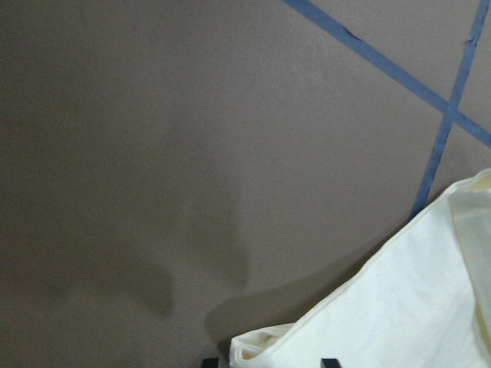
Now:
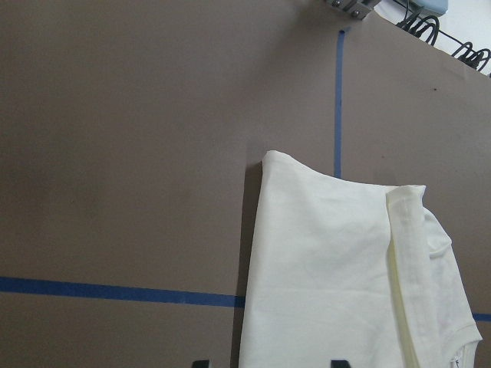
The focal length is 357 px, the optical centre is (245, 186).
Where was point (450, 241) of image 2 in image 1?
out of view
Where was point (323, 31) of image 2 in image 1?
out of view
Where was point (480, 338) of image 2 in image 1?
out of view
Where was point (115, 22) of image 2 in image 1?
out of view
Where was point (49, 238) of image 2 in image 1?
out of view
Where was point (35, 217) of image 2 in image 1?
out of view
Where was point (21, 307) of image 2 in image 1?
out of view
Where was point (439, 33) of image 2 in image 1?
out of view
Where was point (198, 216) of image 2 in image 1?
out of view
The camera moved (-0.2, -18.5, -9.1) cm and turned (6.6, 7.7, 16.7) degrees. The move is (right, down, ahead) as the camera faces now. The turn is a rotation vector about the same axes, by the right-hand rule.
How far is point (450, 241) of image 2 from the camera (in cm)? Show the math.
Same point in image 1: out of view, so can't triangulate
Estimated depth: about 46.7 cm
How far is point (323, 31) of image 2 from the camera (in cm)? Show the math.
Same point in image 1: out of view, so can't triangulate
Estimated depth: about 44.8 cm
